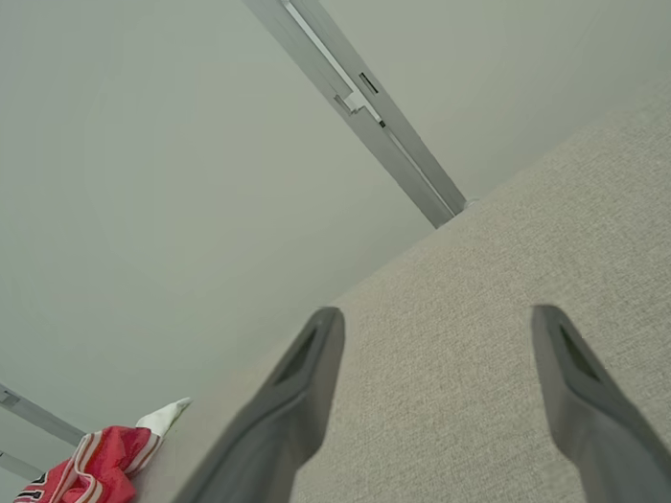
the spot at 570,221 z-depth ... 0.31 metres
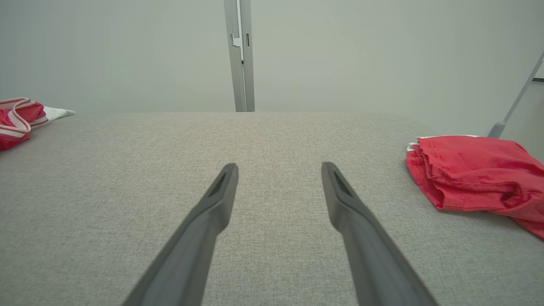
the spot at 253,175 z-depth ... 0.27 metres
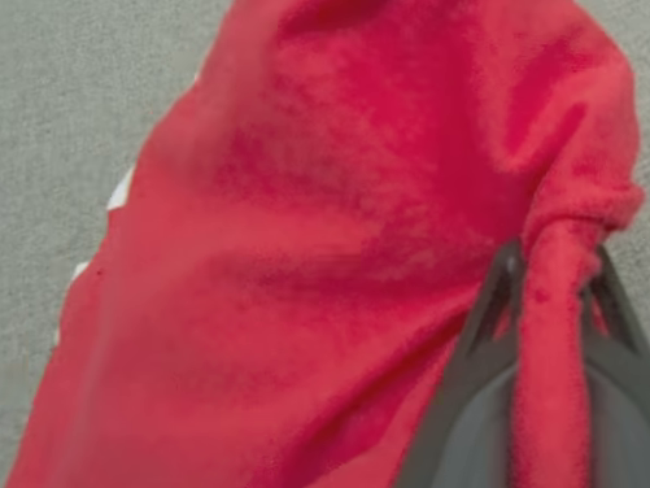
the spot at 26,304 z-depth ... 0.22 metres
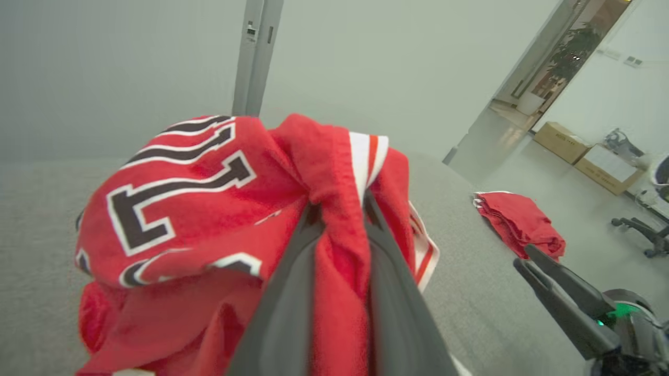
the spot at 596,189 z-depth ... 2.41 metres
